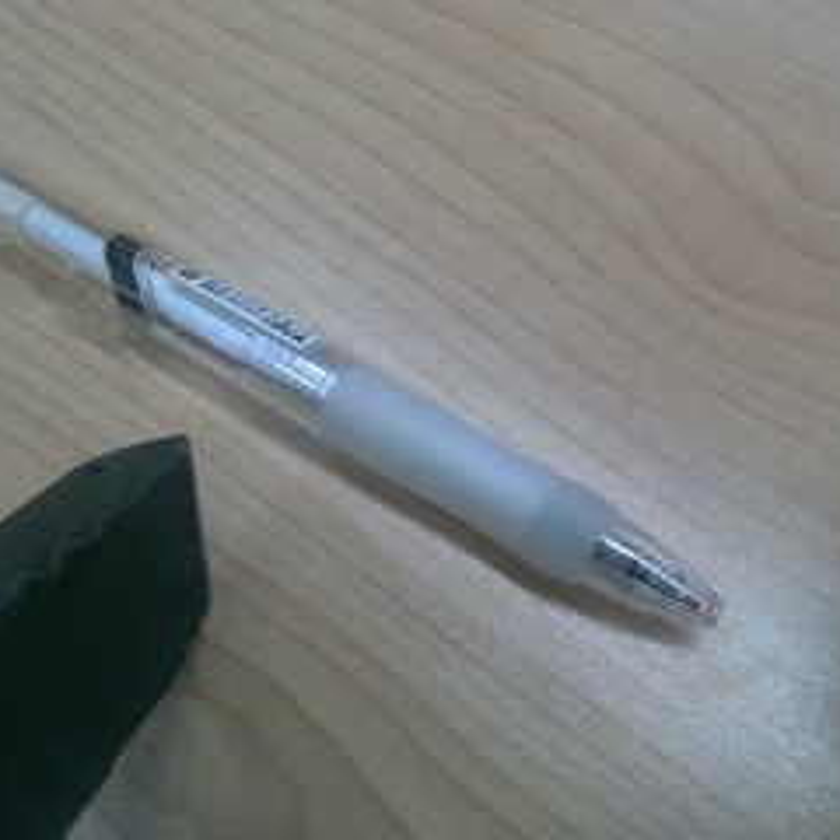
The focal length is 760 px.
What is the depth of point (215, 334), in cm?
10.4
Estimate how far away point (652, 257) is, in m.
0.12
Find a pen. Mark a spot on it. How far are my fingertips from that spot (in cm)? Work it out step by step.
Where the fingertips would meet: at (566, 463), depth ≈ 11.2 cm
Pen: at (540, 516), depth ≈ 9.1 cm
Forward = object depth - fingertip depth = 9.1 - 11.2 = -2.1 cm
Right of the fingertips ≈ -0.5 cm
Down from the fingertips ≈ 0.5 cm
Total distance = √(forward² + right² + down²) = √((-2.1)² + (-0.5)² + 0.5²) = 2.2 cm
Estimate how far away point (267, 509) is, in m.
0.10
